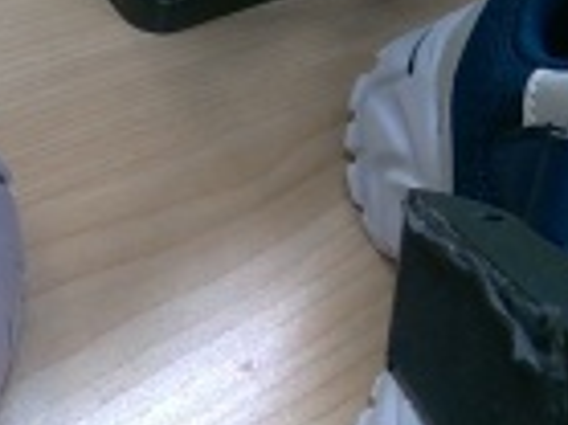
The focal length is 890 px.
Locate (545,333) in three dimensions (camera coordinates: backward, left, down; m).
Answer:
(-0.084, -0.023, 0.011)

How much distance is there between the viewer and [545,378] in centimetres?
8.3

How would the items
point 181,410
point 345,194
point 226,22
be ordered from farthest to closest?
point 226,22 → point 345,194 → point 181,410

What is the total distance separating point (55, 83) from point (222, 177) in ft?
0.187

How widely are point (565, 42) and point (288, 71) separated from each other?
90 millimetres

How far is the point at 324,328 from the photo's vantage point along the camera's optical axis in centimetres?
23.8

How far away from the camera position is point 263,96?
0.923 feet

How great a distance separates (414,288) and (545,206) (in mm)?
69

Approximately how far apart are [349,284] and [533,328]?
0.538 feet

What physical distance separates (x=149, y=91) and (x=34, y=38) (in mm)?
39

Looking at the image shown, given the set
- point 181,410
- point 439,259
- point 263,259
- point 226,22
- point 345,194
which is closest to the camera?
point 439,259

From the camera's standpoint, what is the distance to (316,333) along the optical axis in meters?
0.236

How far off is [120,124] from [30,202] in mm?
40

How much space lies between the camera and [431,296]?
10.5cm

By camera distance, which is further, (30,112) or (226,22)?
(226,22)

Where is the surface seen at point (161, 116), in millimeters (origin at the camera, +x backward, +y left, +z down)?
(-264, 37, -28)

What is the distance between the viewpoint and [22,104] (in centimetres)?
25.0

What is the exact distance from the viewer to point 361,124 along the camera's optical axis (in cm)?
26.9

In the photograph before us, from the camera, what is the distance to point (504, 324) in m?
0.090

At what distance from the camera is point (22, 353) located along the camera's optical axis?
20.5cm

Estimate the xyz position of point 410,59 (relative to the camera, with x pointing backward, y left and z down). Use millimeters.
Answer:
(-262, -34, -42)

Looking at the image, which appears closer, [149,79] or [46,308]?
[46,308]
